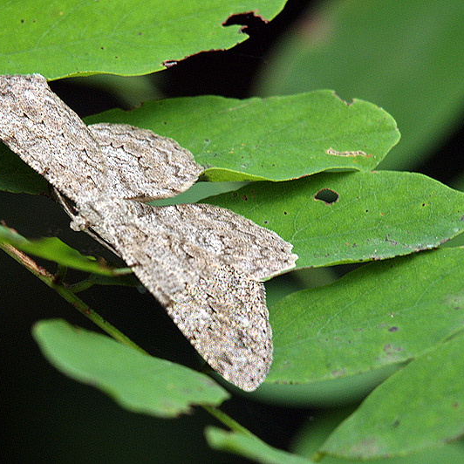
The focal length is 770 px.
1. How far from the camera would you say the plant stem at 79,303 is? A rough figure will do. Don't use digits.
Three inches.
2. How far does the camera sit from the green leaf at 269,133? A rough figure will do. Don't use digits.
Three inches.
3. Not the pixel distance, the real one: how far is the green leaf at 269,133 from the plant stem at 79,303? A rough figure will do. Don't use digits.
One inch.
